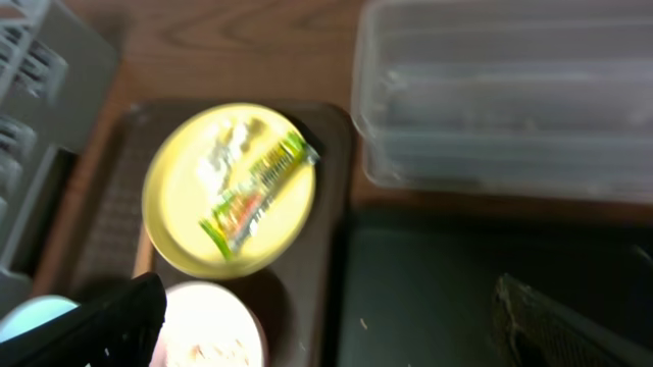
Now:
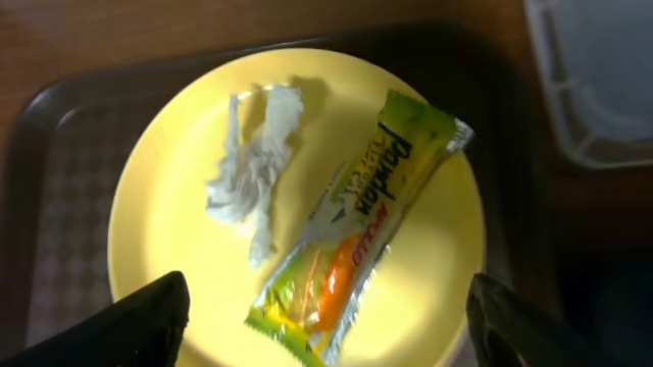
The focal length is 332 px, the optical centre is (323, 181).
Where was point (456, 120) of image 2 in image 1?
[311, 149]
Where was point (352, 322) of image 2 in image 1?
[249, 235]
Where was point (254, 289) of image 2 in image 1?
[209, 214]
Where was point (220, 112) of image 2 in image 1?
[215, 129]
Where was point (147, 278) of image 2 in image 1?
[161, 201]
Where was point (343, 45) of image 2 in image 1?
[282, 107]
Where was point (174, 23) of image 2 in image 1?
[207, 82]
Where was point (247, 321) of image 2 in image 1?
[201, 224]
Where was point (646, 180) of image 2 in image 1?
[397, 192]
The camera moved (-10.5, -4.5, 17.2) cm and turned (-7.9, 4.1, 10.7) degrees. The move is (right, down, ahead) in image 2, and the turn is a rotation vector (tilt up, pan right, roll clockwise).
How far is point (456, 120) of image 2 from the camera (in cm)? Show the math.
Match in image 1: (311, 149)
Lens distortion: small
Corrected for the turn = (311, 149) rotated by (7.9, -4.1, -10.7) degrees = (276, 107)
Disparity in x = 276 − 456 = -180 px
Pixels from centre = 276 − 323 = -47 px
Depth = (focal length × move right − pixels from centre × move ahead) / disparity = (332 × (-10.5) − (-47) × 17.2) / (-180) = (-3486 − (-808.4)) / (-180) = -2677.6 / (-180) = 14.9 cm
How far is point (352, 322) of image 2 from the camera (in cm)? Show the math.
Match in image 1: (249, 235)
Lens distortion: small
Corrected for the turn = (249, 235) rotated by (7.9, -4.1, -10.7) degrees = (232, 205)
Disparity in x = 232 − 352 = -120 px
Pixels from centre = 232 − 323 = -91 px
Depth = (focal length × move right − pixels from centre × move ahead) / disparity = (332 × (-10.5) − (-91) × 17.2) / (-120) = (-3486 − (-1565.2)) / (-120) = -1920.8 / (-120) = 16.0 cm
